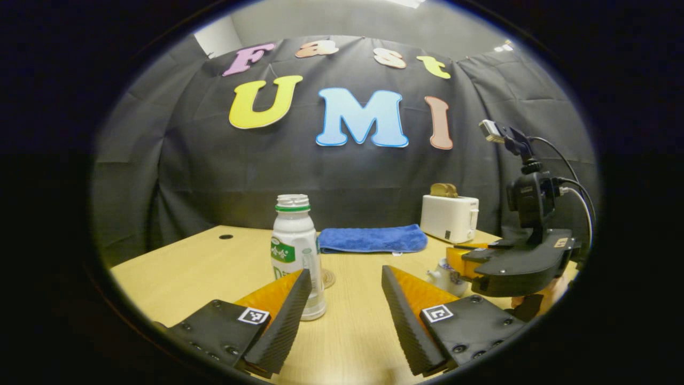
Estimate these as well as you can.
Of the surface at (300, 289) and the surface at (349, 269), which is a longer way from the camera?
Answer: the surface at (349, 269)
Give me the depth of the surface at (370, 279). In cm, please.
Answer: 31.2 centimetres
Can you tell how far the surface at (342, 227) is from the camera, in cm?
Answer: 65.2 centimetres
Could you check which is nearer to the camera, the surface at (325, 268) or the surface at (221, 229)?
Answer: the surface at (325, 268)
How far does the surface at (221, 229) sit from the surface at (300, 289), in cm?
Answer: 72.2 centimetres
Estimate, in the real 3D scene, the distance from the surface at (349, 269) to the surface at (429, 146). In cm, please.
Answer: 64.6 centimetres
